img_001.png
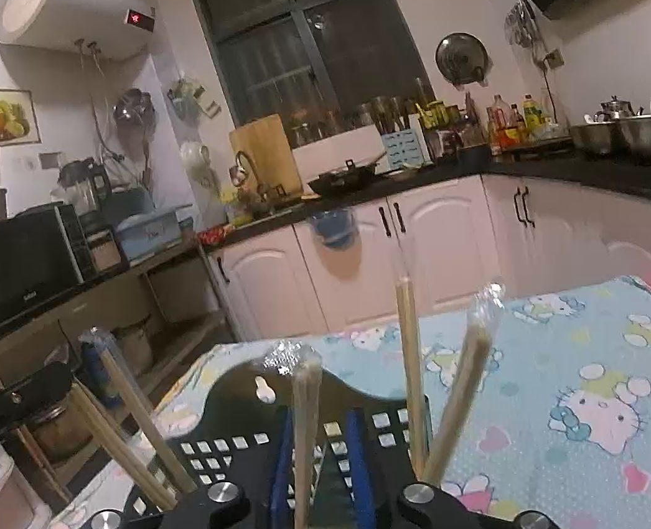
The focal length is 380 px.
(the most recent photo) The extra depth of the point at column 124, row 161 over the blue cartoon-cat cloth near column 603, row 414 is 155 centimetres.
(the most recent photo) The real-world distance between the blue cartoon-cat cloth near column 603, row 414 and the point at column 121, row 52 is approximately 235 centimetres.
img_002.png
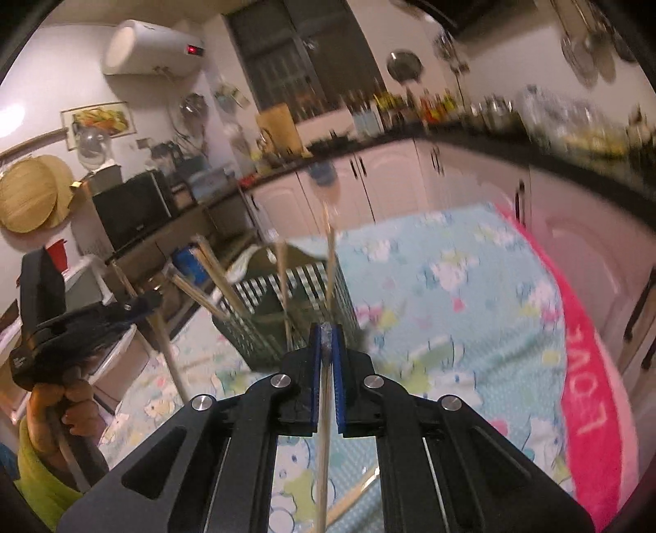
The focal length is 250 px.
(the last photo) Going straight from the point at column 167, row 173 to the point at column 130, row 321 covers 130 centimetres.
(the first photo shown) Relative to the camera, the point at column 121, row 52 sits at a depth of 165 centimetres.
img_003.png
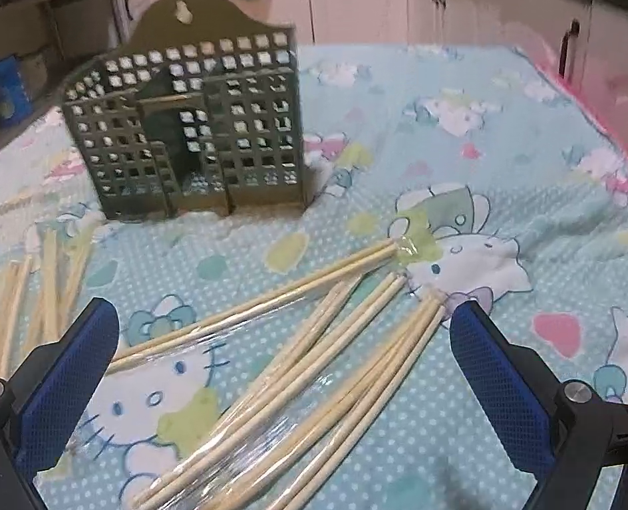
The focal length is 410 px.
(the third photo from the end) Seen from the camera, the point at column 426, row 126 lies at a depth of 190 centimetres.
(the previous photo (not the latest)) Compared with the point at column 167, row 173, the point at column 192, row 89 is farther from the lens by 40 centimetres.
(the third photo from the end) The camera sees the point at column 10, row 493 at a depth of 54 centimetres.
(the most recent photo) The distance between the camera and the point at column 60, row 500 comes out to 15 centimetres.
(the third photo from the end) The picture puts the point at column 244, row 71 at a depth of 220 centimetres.
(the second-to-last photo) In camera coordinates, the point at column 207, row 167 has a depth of 165 centimetres.
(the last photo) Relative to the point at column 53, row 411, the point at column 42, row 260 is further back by 21 centimetres.
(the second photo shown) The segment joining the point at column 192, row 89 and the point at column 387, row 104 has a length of 166 centimetres.
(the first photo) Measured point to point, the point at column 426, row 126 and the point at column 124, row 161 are 160 centimetres apart.
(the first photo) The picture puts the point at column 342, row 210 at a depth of 152 centimetres.
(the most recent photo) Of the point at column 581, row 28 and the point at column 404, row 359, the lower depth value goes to the point at column 404, row 359.
